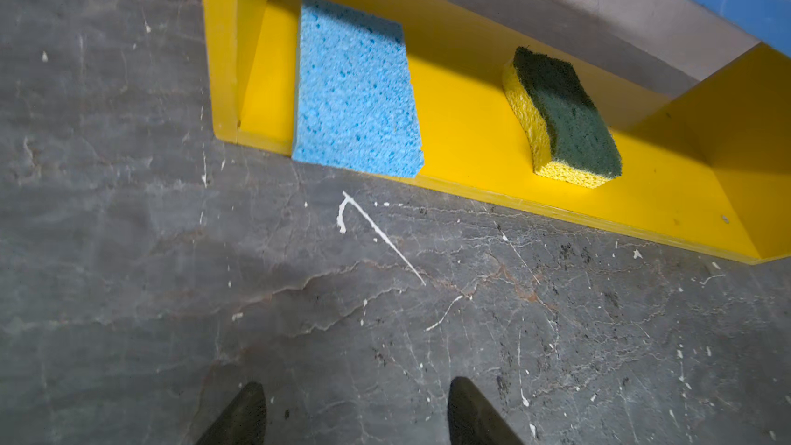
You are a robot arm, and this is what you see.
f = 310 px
Can you tell me whether the scourer at (570, 141) or the light blue sponge at (356, 110) is closer to the camera? Format: JSON
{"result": "light blue sponge"}
Distance between the light blue sponge at (356, 110) and the scourer at (570, 141) please
[mm] Format: JSON
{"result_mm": 164}
From end to end, how long is the scourer at (570, 141), in mm? Format: JSON
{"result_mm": 121}
